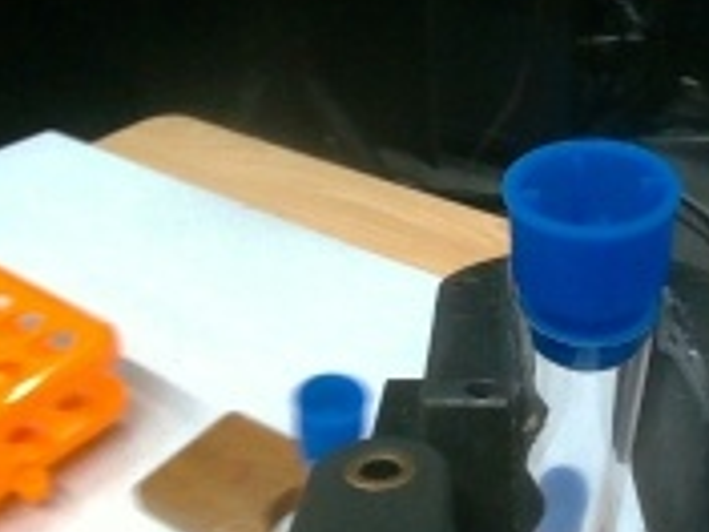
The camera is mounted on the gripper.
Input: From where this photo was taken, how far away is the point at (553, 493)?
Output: 8.3 centimetres
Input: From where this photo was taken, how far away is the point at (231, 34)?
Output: 167.8 centimetres
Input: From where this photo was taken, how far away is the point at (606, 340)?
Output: 7.0 centimetres
